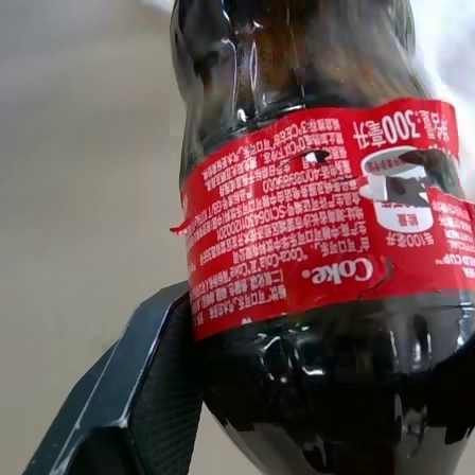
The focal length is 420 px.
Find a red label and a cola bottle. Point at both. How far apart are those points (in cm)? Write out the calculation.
Red label: at (313, 211), depth ≈ 6.6 cm
Cola bottle: at (341, 291), depth ≈ 6.3 cm
Gap across the image ≈ 1.3 cm
Depth gap = 6.6 − 6.3 = 0.3 cm
Total distance = √(gap across the image² + depth gap²) = √(1.3² + 0.3²) = 1.3 cm
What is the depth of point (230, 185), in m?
0.071
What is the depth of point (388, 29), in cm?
8.1
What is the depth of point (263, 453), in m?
0.072
